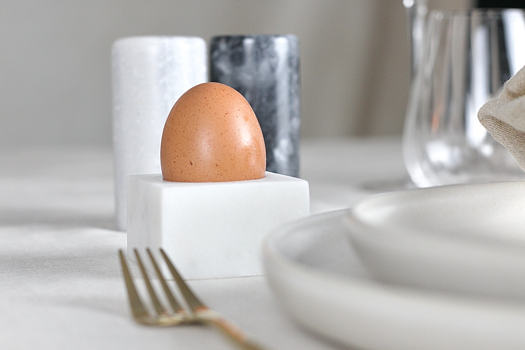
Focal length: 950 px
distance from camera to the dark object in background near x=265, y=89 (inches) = 20.6
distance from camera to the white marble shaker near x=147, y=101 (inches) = 19.7
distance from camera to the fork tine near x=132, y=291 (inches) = 12.5
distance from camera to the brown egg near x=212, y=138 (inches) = 15.4
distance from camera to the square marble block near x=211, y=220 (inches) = 15.1
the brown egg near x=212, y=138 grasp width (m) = 0.042
